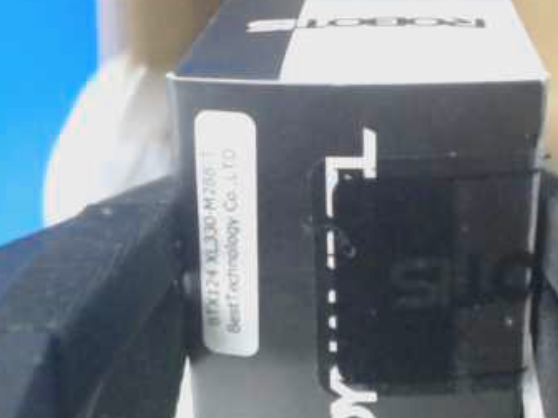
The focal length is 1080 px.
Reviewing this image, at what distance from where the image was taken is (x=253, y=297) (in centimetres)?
14.1

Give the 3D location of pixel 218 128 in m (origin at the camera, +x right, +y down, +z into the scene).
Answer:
(-0.007, -0.010, 0.133)

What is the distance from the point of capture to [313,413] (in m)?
0.15

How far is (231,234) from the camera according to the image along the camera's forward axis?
13.8 centimetres

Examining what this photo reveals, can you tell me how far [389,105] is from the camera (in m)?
0.13

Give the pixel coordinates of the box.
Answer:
[359,262]

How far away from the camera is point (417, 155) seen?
5.12 inches

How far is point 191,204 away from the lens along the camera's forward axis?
0.14m

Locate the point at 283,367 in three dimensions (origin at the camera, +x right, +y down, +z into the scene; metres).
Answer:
(0.001, 0.021, 0.144)

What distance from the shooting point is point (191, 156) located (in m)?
0.14

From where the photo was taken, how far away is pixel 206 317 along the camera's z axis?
0.14 metres
